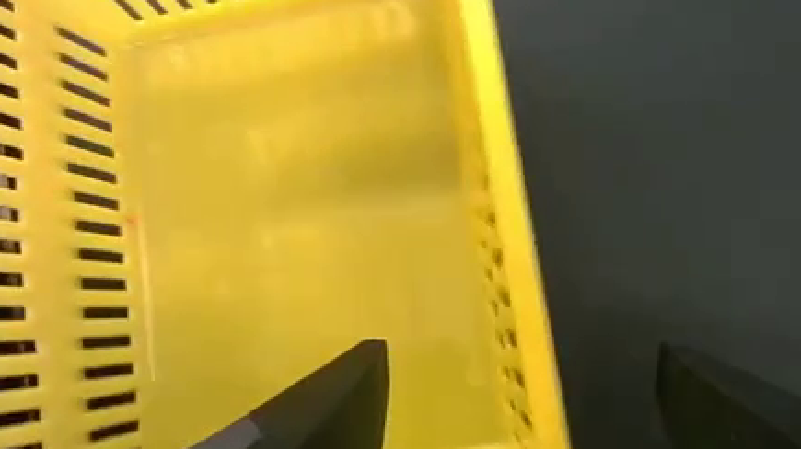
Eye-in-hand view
wrist image vertical delta from the gripper's centerline to the yellow basket at (201, 175) - Up by 2.2 centimeters
sideways alignment to the yellow basket at (201, 175) - Left by 8.4 centimeters
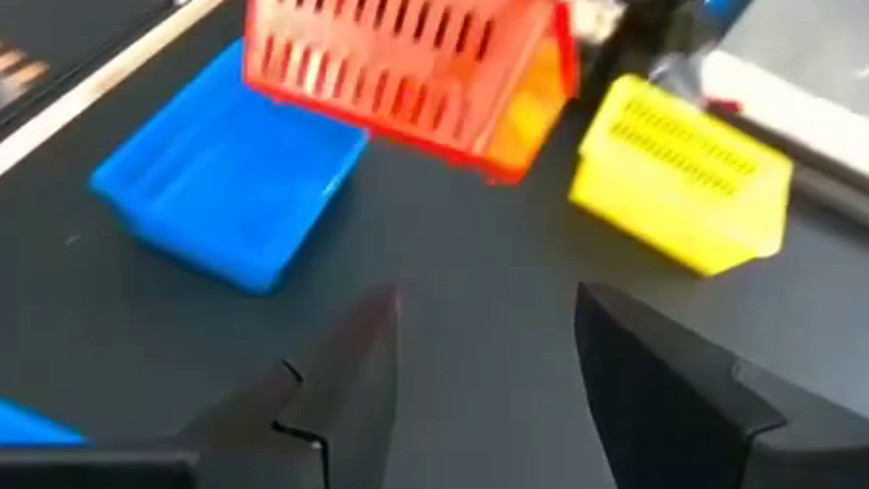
wrist image vertical delta from the gripper's centerline to the small red perforated plastic basket at (417, 46) - Up by 3.6 centimeters
sideways alignment to the blue basket at (221, 183) - Left by 15.9 centimeters
